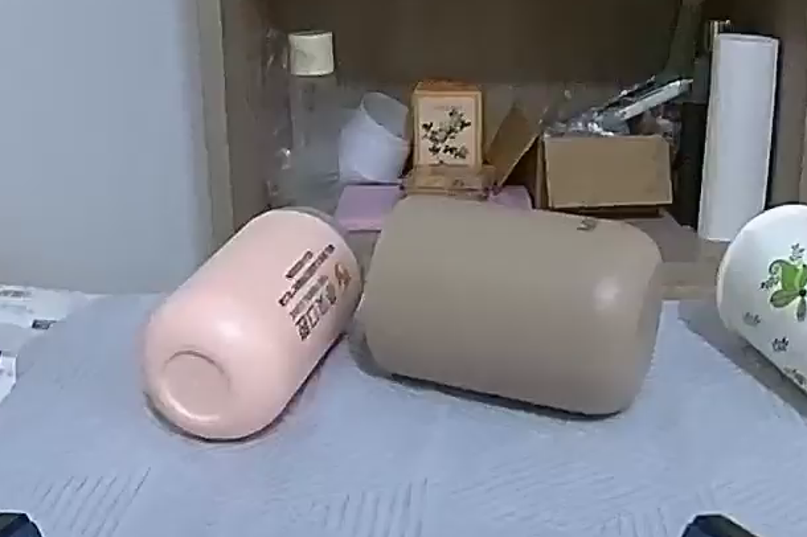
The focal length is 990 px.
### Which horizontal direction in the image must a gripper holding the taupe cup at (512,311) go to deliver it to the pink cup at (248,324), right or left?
left

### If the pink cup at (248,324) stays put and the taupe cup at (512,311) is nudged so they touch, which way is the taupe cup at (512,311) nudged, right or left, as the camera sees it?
left

